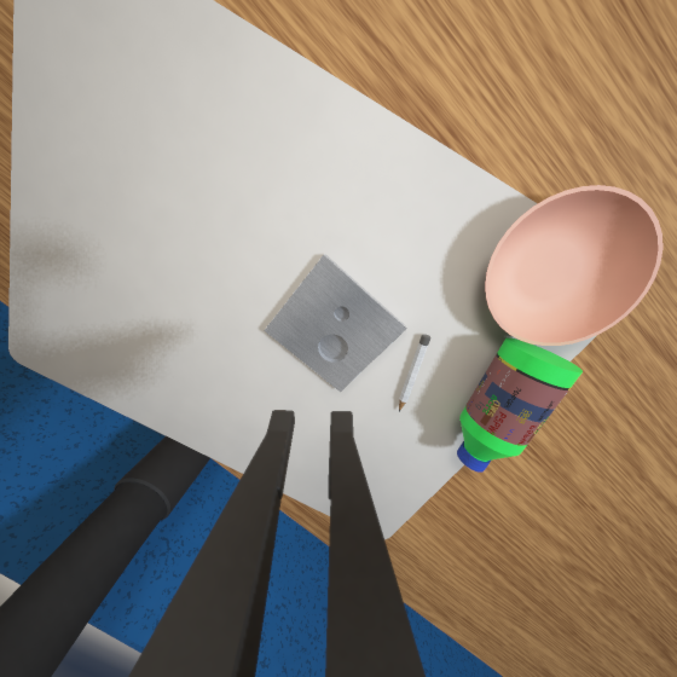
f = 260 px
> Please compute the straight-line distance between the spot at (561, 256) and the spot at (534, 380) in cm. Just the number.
11
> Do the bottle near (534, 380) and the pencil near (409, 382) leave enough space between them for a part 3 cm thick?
yes
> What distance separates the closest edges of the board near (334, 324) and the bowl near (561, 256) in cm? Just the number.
7
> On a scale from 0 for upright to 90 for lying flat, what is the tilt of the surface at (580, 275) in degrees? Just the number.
89
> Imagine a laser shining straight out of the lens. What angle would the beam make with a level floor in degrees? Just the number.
68
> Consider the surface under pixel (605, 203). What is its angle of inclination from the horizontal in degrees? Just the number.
54
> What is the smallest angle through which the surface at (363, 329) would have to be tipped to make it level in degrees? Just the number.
0
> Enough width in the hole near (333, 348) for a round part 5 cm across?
no
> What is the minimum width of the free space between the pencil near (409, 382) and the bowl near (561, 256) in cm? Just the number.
6
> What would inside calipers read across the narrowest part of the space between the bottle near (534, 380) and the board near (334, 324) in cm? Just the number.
9
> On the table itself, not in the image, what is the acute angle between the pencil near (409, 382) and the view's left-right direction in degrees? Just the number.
78
